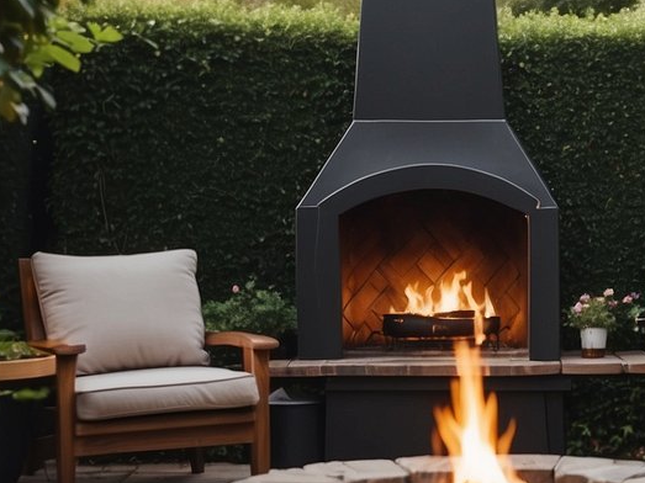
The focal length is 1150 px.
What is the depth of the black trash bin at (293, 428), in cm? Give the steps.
Endpoints: (284, 388), (284, 469)
Actual size ≈ 35.1 cm
Size in pixels = 469 − 388 = 81 px
Distance = focal length × actual size ÷ size in pixels = 1150 × 35.1 ÷ 81 = 498.3 cm
